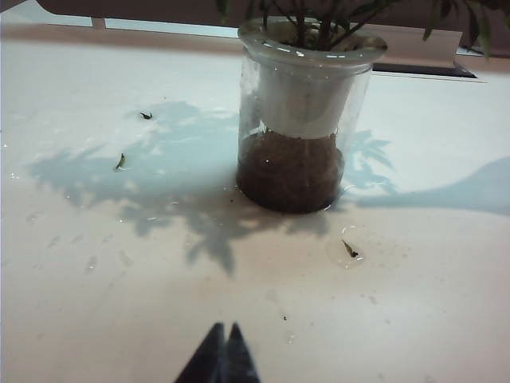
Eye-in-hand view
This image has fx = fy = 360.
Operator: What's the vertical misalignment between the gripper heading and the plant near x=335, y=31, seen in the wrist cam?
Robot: Up: 5.2 centimetres.
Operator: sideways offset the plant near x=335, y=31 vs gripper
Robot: Right: 6.4 centimetres.
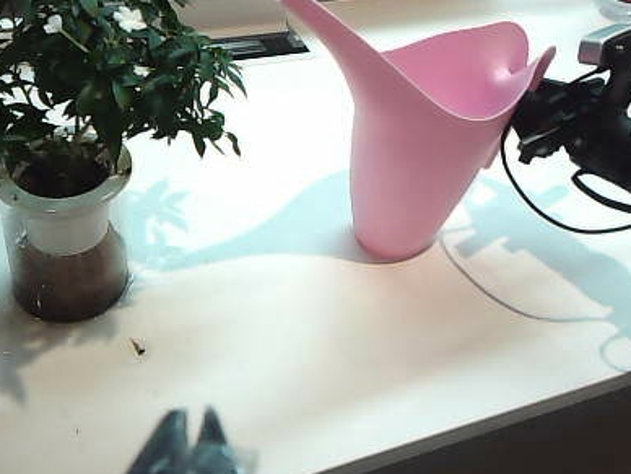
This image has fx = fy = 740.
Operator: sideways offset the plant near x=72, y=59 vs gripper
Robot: Left: 11.7 centimetres.
